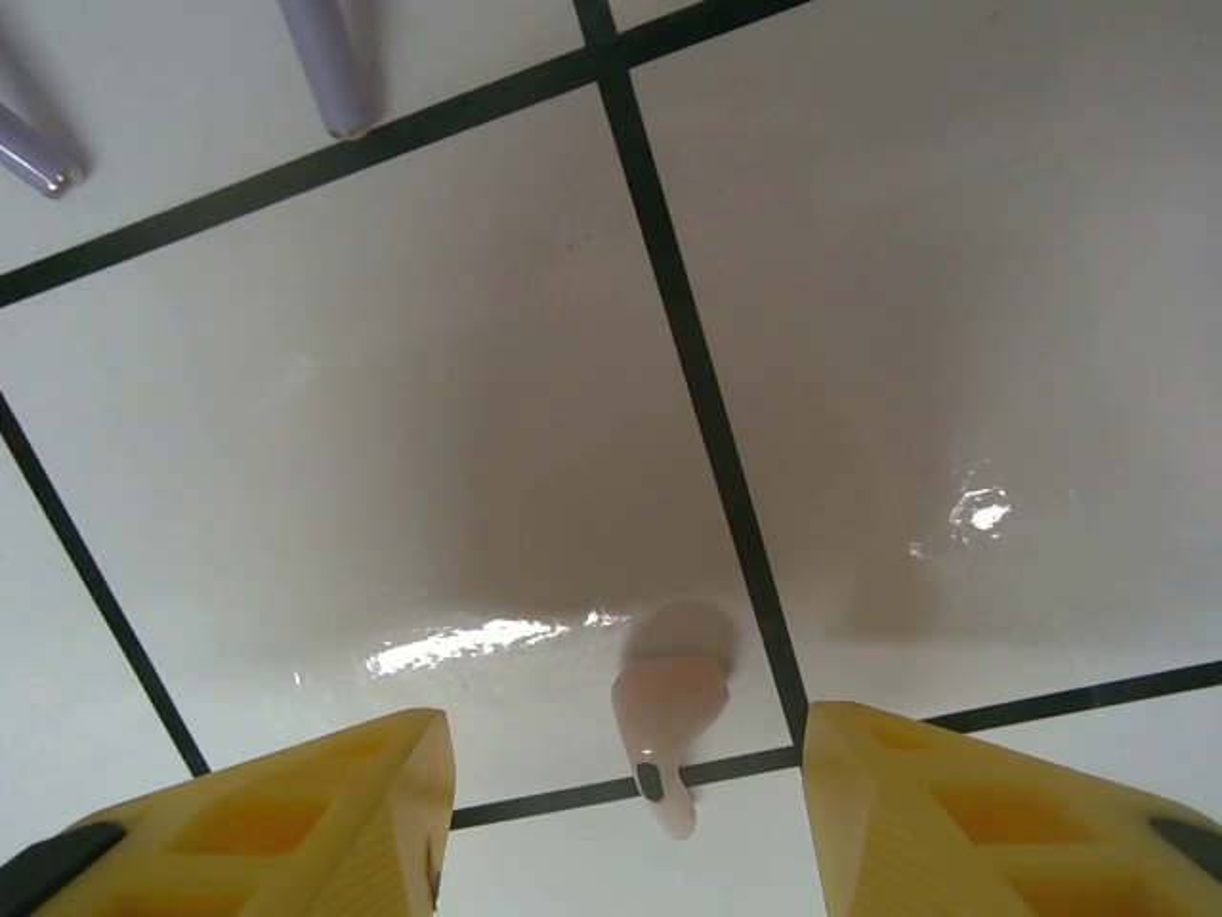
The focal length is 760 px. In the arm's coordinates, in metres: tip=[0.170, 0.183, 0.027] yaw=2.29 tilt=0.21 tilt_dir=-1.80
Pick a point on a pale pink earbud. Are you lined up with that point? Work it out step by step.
Pale pink earbud: pixel (667, 717)
Where the gripper would land: (640, 666)
Offset right in the image ≈ 0.003 m
Offset up in the image ≈ -0.007 m
Image right, in the arm's axes = (cos(yaw), sin(yaw)) = (cos(2.29), sin(2.29)) = (-0.659, 0.752)
Image up, in the arm's axes = (-sin(yaw), cos(yaw)) = (-0.752, -0.659)
Move = offset right × image right + offset up × image up = 0.003 × (-0.659, 0.752) + (-0.007) × (-0.752, -0.659) = (0.003, 0.007) m
Goal = tip + move = (0.170, 0.183) + (0.003, 0.007) = (0.173, 0.190) m
Length of the move = √(0.003² + 0.007²) = 0.008 m
Lined up (within 0.02 m)? 0.008 < 0.02, so yes
